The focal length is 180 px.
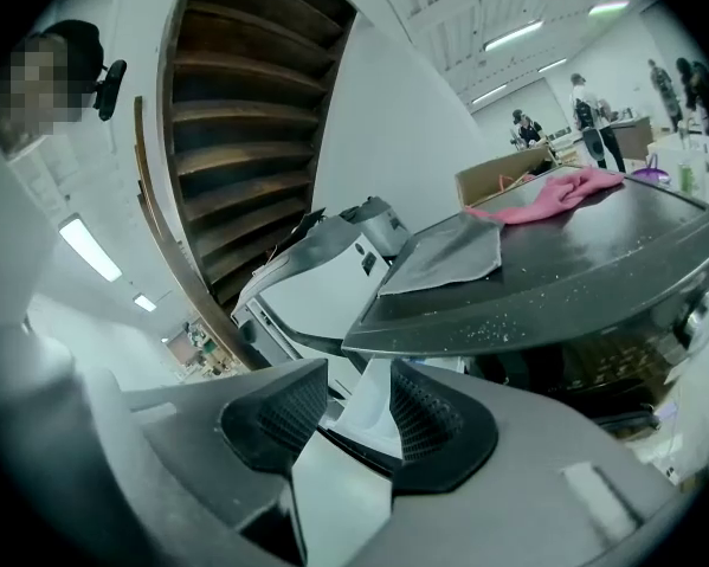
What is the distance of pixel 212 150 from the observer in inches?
28.41

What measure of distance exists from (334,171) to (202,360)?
4.89 meters

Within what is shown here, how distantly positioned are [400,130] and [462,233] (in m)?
1.33

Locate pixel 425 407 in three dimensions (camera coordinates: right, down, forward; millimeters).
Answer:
(33, 59, 72)

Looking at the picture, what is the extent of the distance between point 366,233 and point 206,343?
4.70m

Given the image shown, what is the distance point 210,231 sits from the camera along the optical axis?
3.450ft

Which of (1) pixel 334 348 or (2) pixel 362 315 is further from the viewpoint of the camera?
(1) pixel 334 348

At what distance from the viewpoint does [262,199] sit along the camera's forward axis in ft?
4.11

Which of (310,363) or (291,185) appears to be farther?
(291,185)

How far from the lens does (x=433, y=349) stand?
17.9 centimetres

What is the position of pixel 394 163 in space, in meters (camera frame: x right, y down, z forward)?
(0.326, -0.971, 1.260)

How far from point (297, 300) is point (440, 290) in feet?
1.37

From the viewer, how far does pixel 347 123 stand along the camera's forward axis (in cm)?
116.9

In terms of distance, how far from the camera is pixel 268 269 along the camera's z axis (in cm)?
57.6

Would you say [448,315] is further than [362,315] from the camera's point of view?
No

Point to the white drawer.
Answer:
[374,421]

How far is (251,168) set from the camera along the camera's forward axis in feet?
3.34

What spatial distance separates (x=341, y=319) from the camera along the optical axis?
21.66 inches
